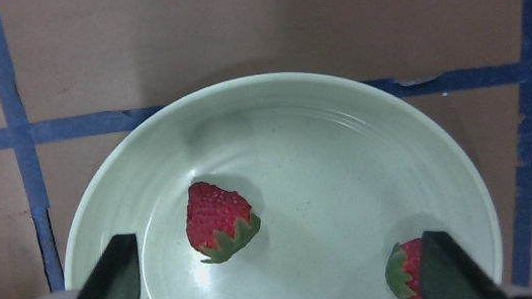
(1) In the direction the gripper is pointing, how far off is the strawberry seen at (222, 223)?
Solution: 0.037 m
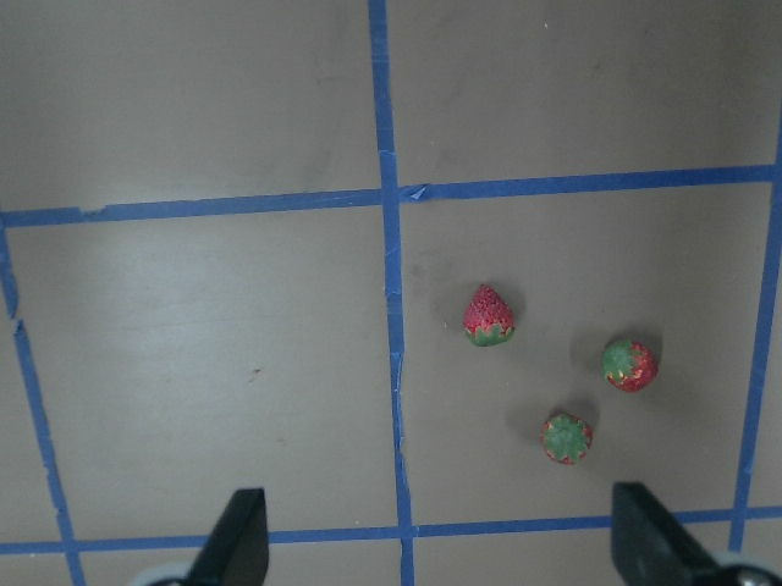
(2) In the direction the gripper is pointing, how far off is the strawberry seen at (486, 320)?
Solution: 0.179 m
